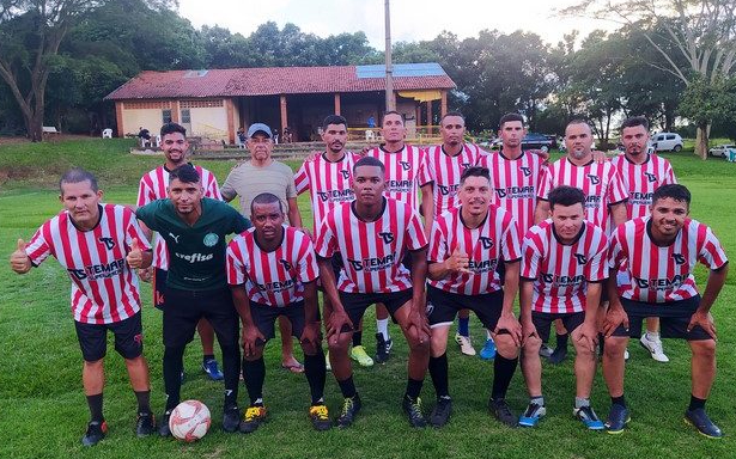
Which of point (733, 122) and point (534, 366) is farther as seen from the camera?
point (733, 122)

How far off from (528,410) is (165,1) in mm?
38102

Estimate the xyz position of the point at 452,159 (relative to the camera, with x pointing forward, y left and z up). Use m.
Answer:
(5.86, -0.85, 0.70)

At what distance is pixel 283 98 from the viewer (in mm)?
35721

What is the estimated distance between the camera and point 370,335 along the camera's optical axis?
6364mm

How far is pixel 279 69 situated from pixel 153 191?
1429 inches

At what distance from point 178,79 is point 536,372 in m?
39.2

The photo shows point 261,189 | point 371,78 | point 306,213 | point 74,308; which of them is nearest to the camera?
point 74,308

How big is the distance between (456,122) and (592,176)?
1.36 metres

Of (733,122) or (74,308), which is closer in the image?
(74,308)

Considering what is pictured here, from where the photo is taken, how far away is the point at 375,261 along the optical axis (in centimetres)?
432

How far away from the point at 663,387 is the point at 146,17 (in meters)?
37.4

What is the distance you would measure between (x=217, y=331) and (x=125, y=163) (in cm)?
2798

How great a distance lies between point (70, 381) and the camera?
520 centimetres

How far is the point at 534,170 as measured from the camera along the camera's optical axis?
5751 millimetres

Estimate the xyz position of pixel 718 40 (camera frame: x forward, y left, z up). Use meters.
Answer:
(33.03, -19.65, 10.63)

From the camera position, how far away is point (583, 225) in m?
4.31

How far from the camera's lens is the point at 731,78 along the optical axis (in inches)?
1253

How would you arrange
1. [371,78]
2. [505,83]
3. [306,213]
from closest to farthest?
[306,213] → [371,78] → [505,83]

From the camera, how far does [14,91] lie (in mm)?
33988

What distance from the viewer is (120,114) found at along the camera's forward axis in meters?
37.4

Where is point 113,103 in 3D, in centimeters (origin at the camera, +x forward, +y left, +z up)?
(4163, 1807, 895)

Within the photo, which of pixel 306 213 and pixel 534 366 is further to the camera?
pixel 306 213
